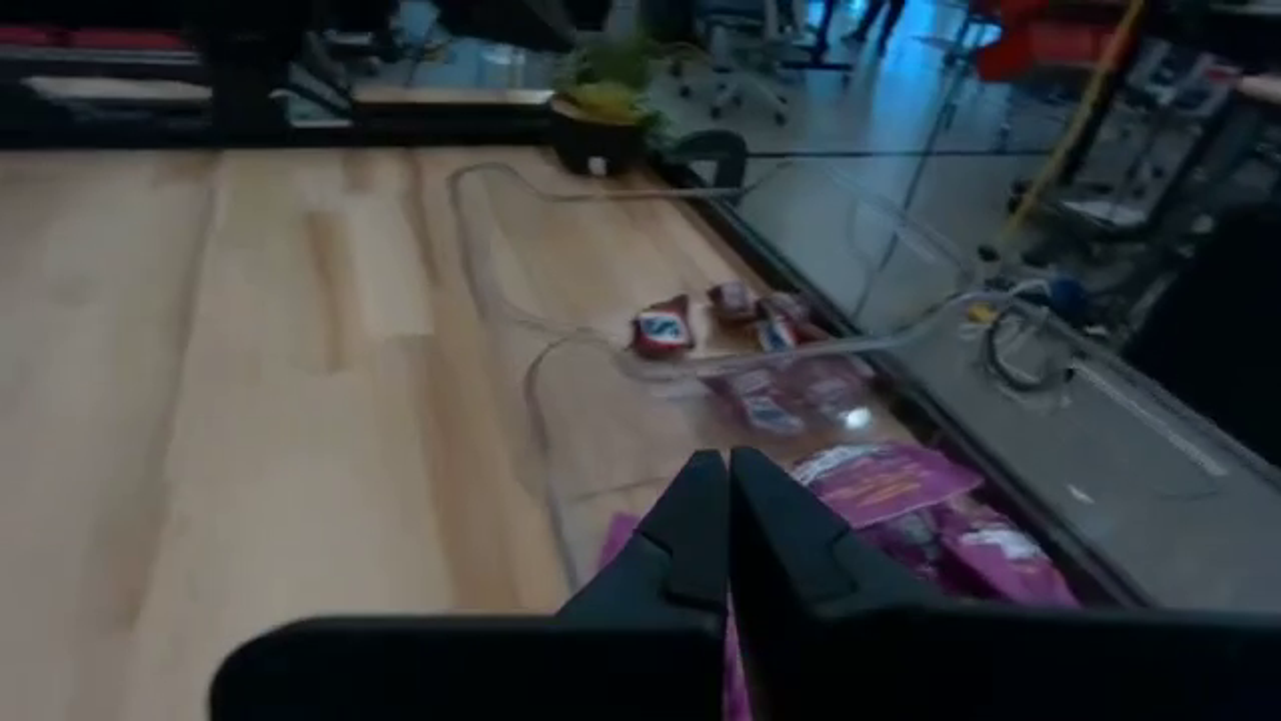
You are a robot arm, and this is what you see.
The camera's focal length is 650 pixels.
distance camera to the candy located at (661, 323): 16in
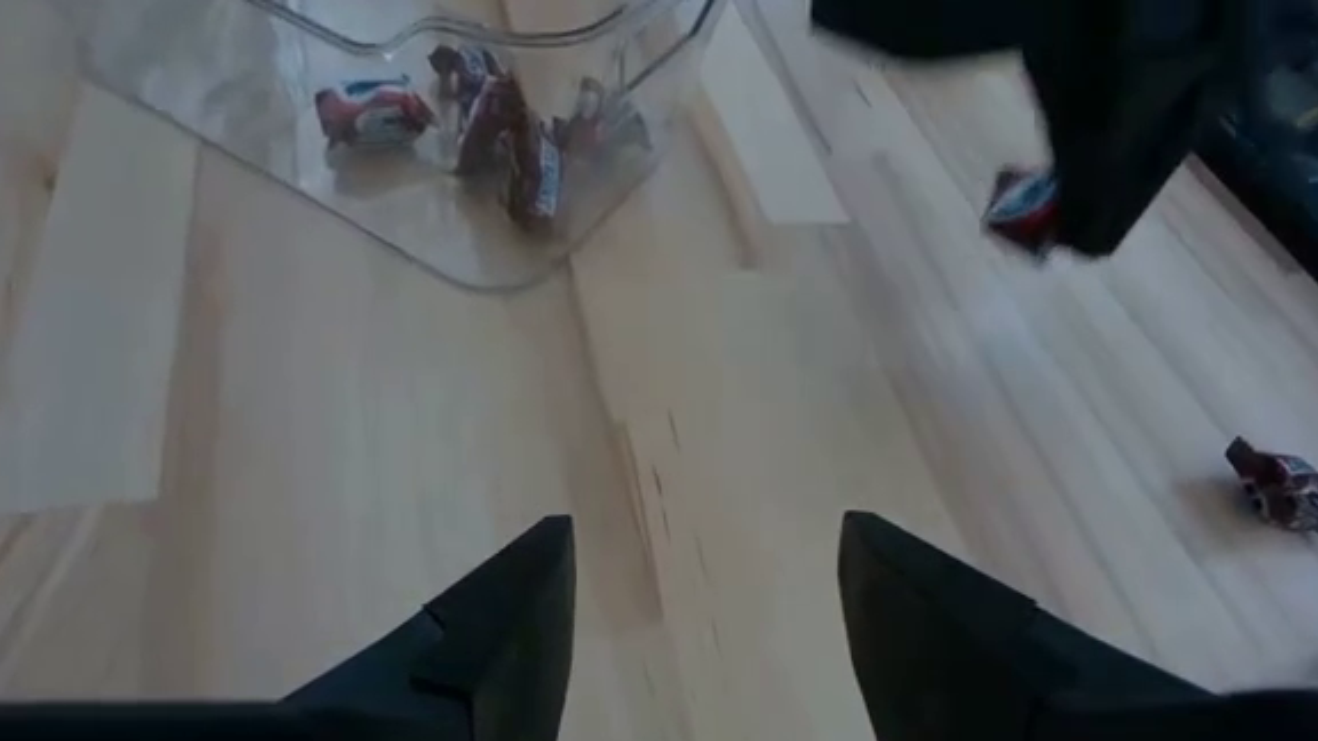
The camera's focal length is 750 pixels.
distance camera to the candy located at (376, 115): 12in
